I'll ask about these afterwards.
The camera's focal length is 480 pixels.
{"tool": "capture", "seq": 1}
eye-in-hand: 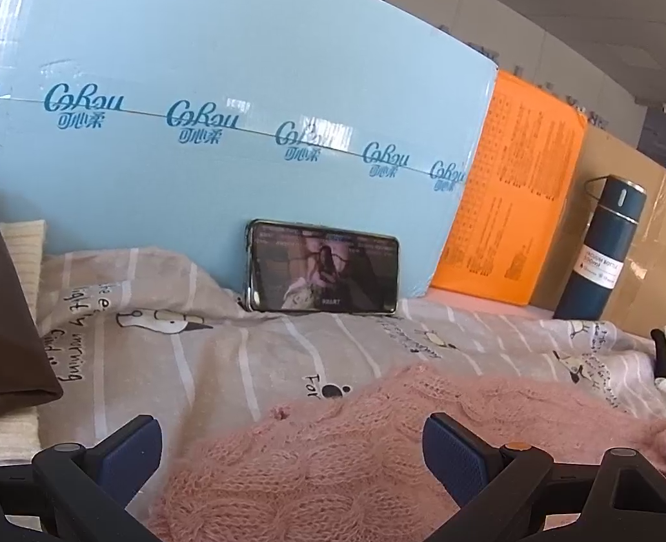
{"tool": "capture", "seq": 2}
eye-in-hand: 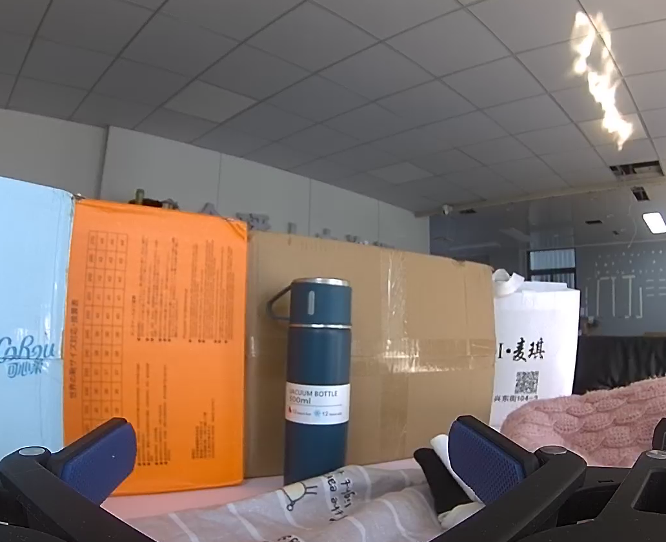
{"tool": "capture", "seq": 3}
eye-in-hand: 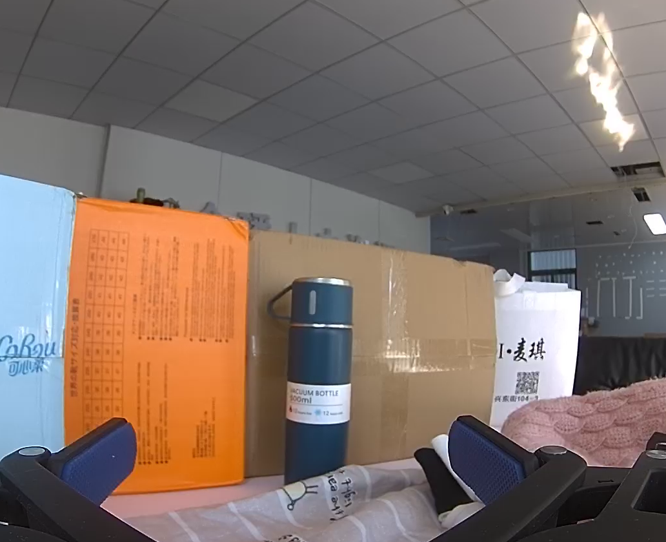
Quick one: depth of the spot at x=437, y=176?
517.9 cm
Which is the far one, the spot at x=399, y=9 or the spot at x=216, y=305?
the spot at x=399, y=9
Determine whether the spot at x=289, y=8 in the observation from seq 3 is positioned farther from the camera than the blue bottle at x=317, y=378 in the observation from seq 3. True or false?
true
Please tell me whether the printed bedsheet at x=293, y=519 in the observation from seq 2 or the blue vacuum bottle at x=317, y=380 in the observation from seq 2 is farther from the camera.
the blue vacuum bottle
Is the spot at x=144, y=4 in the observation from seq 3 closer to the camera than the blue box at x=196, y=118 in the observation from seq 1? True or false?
false
